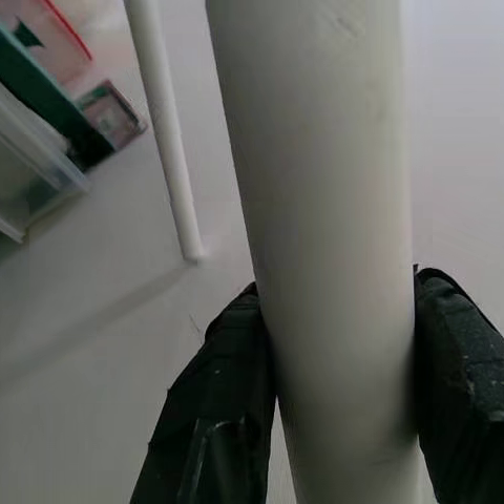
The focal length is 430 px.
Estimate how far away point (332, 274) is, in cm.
6.5
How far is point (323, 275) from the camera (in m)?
0.065
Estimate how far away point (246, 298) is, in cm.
8.1
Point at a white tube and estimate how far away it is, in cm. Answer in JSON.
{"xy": [311, 72], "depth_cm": 5.8}
